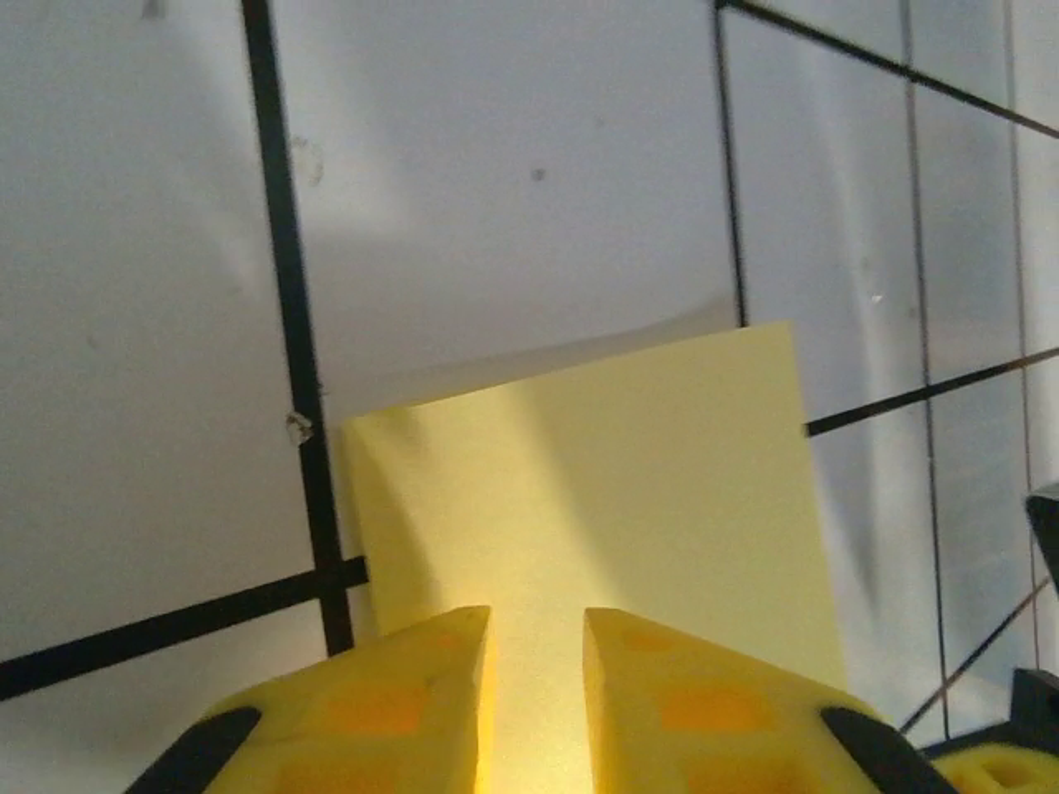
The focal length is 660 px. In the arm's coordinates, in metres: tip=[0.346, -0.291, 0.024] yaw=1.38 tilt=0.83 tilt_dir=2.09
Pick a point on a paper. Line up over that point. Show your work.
Paper: at (614, 497)
Going straight down, the gripper lands at: (486, 620)
Error right in the picture ≈ 0.028 m
Error up in the picture ≈ 0.018 m
Picture right, in the arm's axes = (cos(yaw), sin(yaw)) = (cos(1.38), sin(1.38)) = (0.190, 0.982)
Picture up, in the arm's axes = (-sin(yaw), cos(yaw)) = (-0.982, 0.190)
Move = error right × picture right + error up × picture up = 0.028 × (0.190, 0.982) + 0.018 × (-0.982, 0.190) = (-0.012, 0.031) m
Target = tip + move = (0.346, -0.291) + (-0.012, 0.031) = (0.334, -0.260) m
Length of the move = √((-0.012)² + 0.031²) = 0.033 m
Lined up already (within 0.02 m)? 0.033 ≥ 0.02, so no
